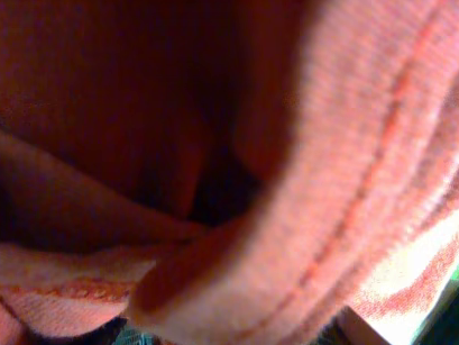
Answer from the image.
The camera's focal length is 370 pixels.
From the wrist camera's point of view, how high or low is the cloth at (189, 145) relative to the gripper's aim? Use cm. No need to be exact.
4 up
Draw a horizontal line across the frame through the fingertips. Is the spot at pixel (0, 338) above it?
no
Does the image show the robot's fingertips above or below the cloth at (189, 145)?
below
